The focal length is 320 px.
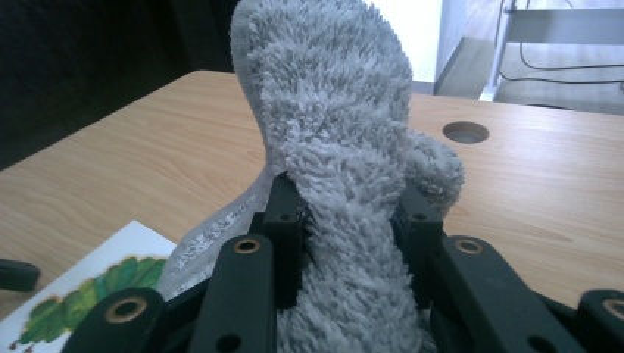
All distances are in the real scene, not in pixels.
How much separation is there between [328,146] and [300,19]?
0.131 feet

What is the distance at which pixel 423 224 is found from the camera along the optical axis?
0.075 meters

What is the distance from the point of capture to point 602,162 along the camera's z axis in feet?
0.991

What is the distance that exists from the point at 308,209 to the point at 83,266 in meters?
0.272

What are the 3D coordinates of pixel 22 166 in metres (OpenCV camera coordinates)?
(-0.409, -0.014, 0.450)

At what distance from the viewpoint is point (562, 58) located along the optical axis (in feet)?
5.763

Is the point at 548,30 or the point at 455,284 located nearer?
the point at 455,284

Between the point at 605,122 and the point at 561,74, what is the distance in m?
1.677

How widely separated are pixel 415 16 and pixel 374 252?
173.8 cm

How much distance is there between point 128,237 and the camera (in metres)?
0.285

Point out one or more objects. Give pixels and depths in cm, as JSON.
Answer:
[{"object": "grey cloth", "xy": [339, 138], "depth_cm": 8.8}]

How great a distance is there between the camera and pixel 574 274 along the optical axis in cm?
22.0

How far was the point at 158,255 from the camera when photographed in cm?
26.5

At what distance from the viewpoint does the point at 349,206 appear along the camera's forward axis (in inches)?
3.15

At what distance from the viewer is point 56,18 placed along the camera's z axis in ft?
3.217

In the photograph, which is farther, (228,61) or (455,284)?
(228,61)

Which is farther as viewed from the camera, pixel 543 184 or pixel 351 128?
pixel 543 184

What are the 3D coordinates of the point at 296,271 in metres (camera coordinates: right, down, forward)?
(-0.003, 0.022, 0.075)
